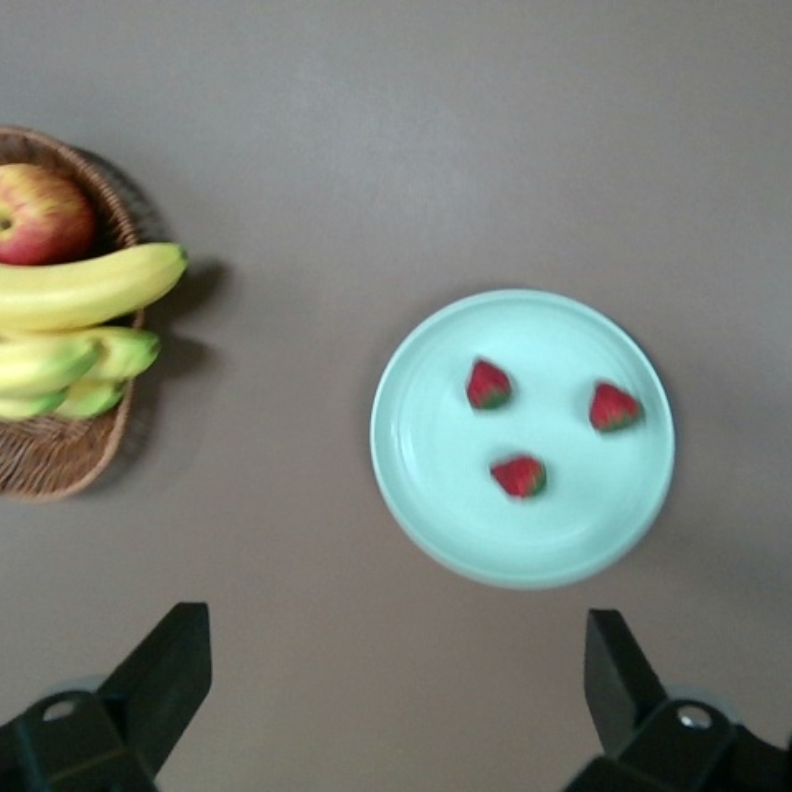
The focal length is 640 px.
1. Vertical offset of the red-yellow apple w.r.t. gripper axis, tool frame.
up 6.4 inches
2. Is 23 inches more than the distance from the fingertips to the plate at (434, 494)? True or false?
true
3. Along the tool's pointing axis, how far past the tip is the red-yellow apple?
10.3 inches
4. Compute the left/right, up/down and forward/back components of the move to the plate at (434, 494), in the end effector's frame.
right 0.3 inches; down 1.1 inches; forward 11.5 inches
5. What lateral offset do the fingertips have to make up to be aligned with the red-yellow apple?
left 10.1 inches
